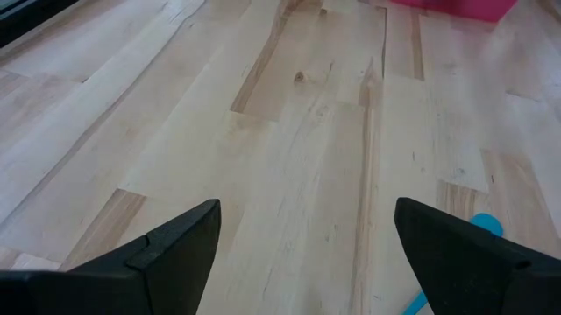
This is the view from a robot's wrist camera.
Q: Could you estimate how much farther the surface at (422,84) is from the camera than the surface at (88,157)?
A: 0.091 meters.
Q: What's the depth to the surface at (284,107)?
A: 0.254 meters.
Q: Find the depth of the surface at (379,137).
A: 0.243 meters.
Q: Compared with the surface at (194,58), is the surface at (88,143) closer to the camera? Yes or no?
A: Yes.
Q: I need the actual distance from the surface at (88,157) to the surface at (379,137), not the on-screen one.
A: 0.228 meters.
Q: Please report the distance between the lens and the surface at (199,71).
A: 0.272 meters.
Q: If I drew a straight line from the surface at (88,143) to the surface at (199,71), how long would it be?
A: 0.116 meters.
